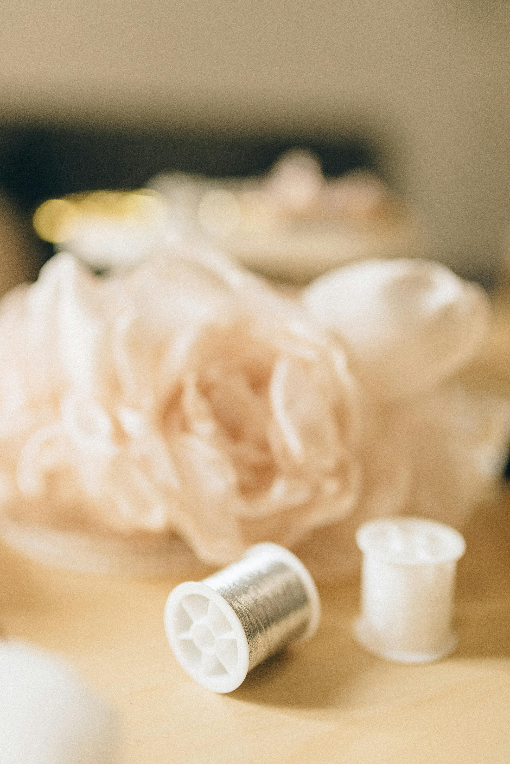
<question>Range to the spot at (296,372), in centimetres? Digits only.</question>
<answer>25.7</answer>
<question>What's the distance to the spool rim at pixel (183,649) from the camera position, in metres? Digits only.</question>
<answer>0.224</answer>
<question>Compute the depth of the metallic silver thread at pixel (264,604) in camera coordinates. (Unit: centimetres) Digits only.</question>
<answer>22.3</answer>
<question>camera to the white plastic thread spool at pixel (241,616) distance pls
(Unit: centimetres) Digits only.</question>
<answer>21.6</answer>
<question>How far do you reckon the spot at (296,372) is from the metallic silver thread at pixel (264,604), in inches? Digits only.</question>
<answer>2.4</answer>
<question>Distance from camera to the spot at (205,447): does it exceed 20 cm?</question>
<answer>yes</answer>
